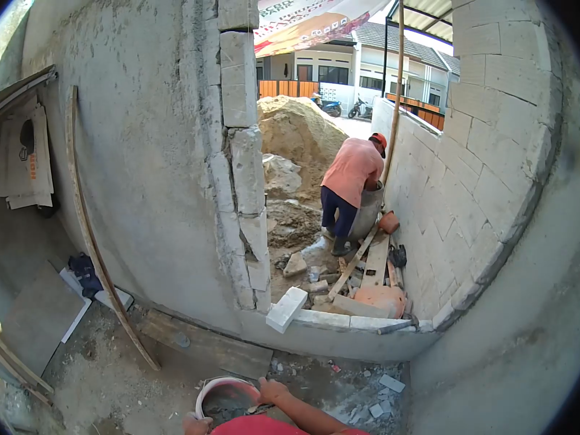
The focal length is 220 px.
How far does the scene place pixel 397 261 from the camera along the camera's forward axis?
178.9 cm

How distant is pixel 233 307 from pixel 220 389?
48.2 centimetres

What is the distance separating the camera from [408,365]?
1.178m

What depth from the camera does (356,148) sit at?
167.9 centimetres

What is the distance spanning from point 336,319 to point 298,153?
2.785 meters

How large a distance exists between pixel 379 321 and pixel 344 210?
1.059m

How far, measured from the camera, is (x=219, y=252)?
2.721ft

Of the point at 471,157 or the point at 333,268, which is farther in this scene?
the point at 333,268

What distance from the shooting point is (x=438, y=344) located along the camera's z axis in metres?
0.878

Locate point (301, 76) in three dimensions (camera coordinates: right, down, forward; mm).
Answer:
(576, -5709, 7706)

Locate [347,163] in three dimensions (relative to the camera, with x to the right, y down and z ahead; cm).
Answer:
(46.7, -43.4, 173.8)

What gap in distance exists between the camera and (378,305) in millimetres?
1375

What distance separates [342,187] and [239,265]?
46.64 inches

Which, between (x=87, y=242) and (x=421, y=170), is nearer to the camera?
(x=87, y=242)

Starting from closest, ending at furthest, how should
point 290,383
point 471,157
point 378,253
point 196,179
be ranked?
point 196,179
point 471,157
point 290,383
point 378,253

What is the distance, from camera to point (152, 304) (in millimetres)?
1387

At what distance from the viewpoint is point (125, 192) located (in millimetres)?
749

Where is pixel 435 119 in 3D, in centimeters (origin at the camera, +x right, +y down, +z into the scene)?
(334.9, -221.5, 390.5)

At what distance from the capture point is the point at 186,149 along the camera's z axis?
1.949ft

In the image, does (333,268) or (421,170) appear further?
(333,268)

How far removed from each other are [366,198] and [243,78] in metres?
1.758

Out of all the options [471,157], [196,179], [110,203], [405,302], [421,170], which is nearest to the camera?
[196,179]

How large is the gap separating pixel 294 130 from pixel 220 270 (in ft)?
9.921
